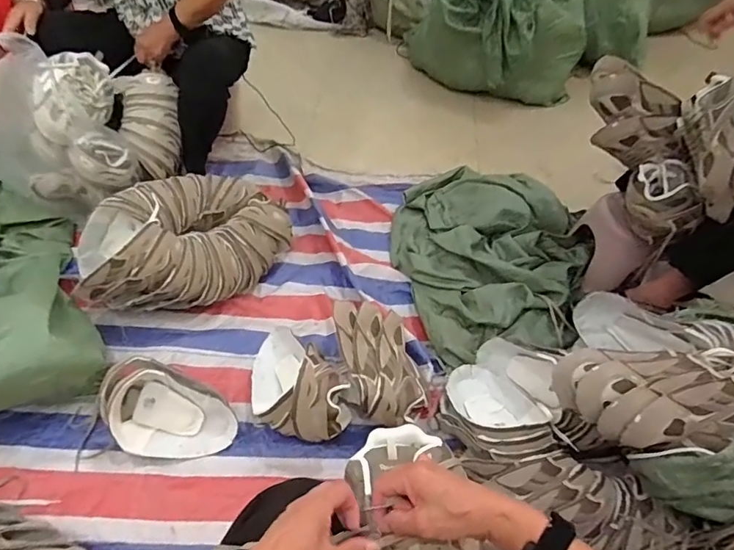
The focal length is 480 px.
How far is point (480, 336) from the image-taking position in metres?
1.087

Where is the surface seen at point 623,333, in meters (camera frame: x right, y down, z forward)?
(0.471, 0.112, 0.889)

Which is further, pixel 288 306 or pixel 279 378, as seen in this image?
pixel 288 306

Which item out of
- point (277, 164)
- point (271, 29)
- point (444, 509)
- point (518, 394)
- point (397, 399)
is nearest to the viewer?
point (444, 509)

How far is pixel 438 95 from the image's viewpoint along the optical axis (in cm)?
194.1

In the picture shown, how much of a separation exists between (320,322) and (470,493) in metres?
0.737

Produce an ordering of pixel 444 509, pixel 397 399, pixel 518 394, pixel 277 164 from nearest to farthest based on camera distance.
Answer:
pixel 444 509 < pixel 397 399 < pixel 518 394 < pixel 277 164

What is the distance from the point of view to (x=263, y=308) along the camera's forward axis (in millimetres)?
1165

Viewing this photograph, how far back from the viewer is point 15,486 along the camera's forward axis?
0.823 m

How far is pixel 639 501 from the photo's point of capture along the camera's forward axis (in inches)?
28.41

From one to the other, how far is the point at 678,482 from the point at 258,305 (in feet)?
2.932

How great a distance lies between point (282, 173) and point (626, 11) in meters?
1.349

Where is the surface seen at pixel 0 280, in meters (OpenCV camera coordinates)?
(-0.839, 0.015, 1.061)

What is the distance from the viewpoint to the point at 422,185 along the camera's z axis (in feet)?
4.675

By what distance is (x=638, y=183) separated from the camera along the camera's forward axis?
983mm

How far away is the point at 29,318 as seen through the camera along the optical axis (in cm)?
85.5

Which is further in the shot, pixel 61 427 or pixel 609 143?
pixel 609 143

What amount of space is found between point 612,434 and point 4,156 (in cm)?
146.6

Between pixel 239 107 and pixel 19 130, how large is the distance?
607mm

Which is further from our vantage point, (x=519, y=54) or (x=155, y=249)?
(x=519, y=54)

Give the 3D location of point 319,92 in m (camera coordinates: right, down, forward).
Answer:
(-0.187, -0.697, 1.902)

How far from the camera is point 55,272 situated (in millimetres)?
1077

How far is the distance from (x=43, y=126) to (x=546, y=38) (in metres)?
1.460
